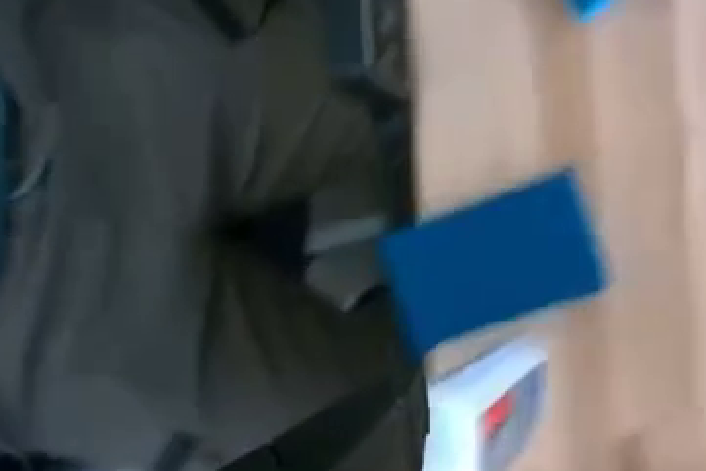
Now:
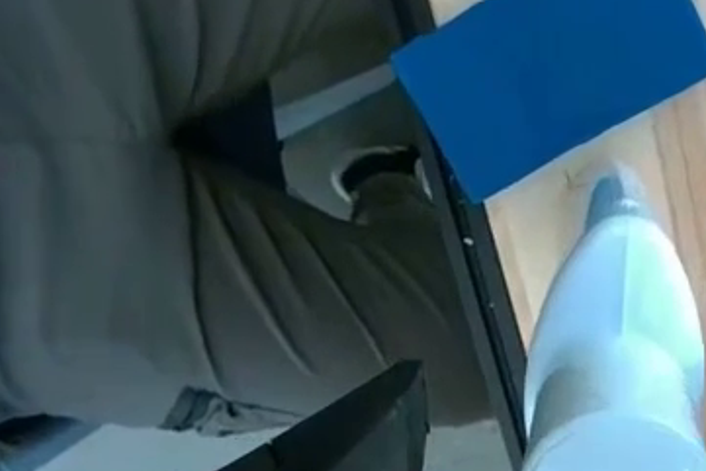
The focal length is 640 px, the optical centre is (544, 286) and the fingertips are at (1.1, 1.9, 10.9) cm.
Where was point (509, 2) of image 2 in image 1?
[472, 217]
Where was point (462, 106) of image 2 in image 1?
[427, 279]
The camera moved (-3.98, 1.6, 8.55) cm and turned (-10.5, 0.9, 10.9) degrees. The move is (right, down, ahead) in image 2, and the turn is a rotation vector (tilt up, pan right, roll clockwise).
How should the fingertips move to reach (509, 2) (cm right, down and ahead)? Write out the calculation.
Same point in image 1: (472, 217)
Lens distortion: small
Without the rotation = (472, 217) rotated by (10.5, -0.9, -10.9) degrees = (435, 112)
Shift in y = 112 - 2 = 110 px
Pixels from centre = 112 - 286 = -174 px
Depth = (focal length × move down - pixels from centre × move ahead) / shift = (640 × 1.6 - (-174) × 8.55) / 110 = (1024 - (-1487.7)) / 110 = 2511.7 / 110 = 22.8 cm
Right of the camera = (x - centre x) × depth / focal length = (509 - 544) × 22.8 / 640 = -1.2 cm
Down from the camera = (y - centre y) × depth / focal length = (2 - 286) × 22.8 / 640 = -10.1 cm
Offset = (right, down, depth) - fingertips = (-1.2, -10.1, 22.8) - (1.1, 1.9, 10.9) = (-2.3, -12.0, 11.9) cm
Would the fingertips close on that exact spot? no
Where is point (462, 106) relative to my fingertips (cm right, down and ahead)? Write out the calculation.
Same point in image 1: (427, 279)
Lens distortion: small
Without the rotation = (427, 279) rotated by (10.5, -0.9, -10.9) degrees = (404, 185)
Shift in y = 185 - 106 = 79 px
Pixels from centre = 185 - 286 = -101 px
Depth = (focal length × move down - pixels from centre × move ahead) / shift = (640 × 1.6 - (-101) × 8.55) / 79 = (1024 - (-863.55)) / 79 = 1887.55 / 79 = 23.9 cm
Right of the camera = (x - centre x) × depth / focal length = (462 - 544) × 23.9 / 640 = -3.1 cm
Down from the camera = (y - centre y) × depth / focal length = (106 - 286) × 23.9 / 640 = -6.7 cm
Offset = (right, down, depth) - fingertips = (-3.1, -6.7, 23.9) - (1.1, 1.9, 10.9) = (-4.2, -8.6, 13.0) cm
Would the fingertips close on that exact spot? no
